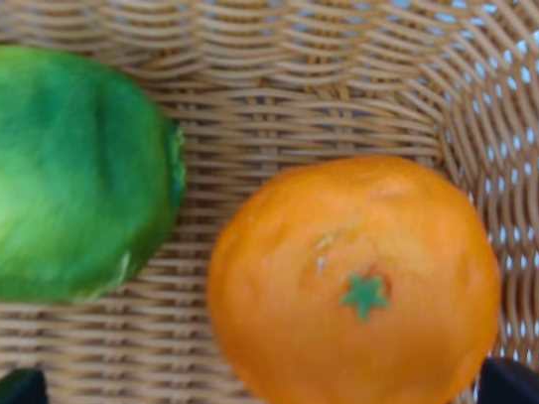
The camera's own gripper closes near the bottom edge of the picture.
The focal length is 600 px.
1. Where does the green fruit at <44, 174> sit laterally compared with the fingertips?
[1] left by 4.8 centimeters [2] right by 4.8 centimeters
1
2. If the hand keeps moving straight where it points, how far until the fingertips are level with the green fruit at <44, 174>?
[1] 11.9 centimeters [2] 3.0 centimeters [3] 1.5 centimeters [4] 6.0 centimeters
2
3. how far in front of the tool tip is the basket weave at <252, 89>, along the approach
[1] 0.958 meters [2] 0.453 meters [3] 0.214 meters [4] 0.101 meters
4
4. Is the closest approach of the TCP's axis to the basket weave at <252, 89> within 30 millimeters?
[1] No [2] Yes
1
